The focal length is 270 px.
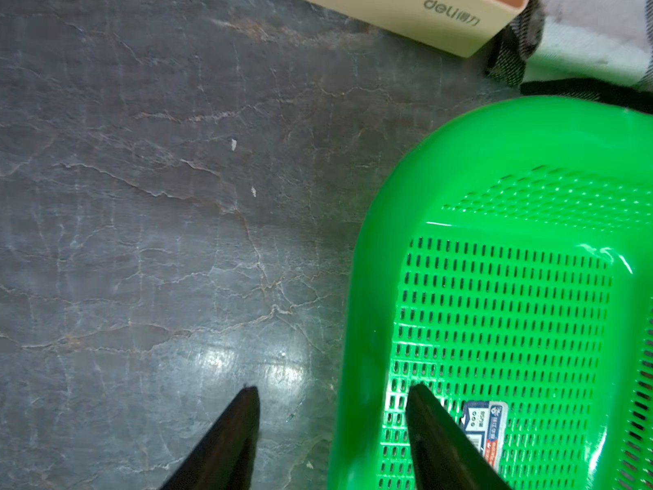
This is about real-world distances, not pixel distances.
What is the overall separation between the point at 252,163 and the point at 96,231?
0.329 feet

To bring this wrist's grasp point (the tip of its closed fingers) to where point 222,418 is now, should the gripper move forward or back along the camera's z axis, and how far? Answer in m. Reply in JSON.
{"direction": "back", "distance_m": 0.017}

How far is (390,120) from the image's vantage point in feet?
0.58

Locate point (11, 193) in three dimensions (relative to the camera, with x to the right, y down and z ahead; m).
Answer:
(-0.182, -0.028, 0.164)

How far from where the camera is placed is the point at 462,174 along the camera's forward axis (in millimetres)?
94

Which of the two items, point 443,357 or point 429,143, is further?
point 443,357

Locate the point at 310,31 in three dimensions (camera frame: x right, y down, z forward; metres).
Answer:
(-0.010, -0.123, 0.169)

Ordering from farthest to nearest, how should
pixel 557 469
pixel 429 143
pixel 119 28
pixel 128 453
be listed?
pixel 557 469
pixel 128 453
pixel 119 28
pixel 429 143

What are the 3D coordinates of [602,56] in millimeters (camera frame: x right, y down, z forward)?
(163, -104, 156)

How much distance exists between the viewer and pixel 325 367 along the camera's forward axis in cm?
19.1

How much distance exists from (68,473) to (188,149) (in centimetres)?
20.8

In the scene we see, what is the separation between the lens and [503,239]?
0.18 meters

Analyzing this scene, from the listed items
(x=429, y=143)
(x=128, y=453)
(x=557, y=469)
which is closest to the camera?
(x=429, y=143)

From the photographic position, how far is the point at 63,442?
0.589 ft

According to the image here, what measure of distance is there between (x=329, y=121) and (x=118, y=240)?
14.8cm

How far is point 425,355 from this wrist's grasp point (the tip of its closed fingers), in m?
0.11

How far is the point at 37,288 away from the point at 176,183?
10.1cm

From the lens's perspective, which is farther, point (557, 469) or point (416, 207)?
point (557, 469)

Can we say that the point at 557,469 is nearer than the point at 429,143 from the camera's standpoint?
No

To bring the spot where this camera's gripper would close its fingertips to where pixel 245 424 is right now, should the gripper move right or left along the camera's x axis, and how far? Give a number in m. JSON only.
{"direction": "left", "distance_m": 0.026}

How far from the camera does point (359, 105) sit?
6.91 inches

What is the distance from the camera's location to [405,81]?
177mm

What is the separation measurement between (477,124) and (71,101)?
21.4cm

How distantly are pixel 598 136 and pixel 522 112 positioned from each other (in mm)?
32

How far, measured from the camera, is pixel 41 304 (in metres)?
0.17

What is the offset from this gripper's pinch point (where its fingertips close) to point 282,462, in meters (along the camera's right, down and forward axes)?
(-0.033, 0.093, 0.099)

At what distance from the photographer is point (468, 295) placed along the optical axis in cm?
18.4
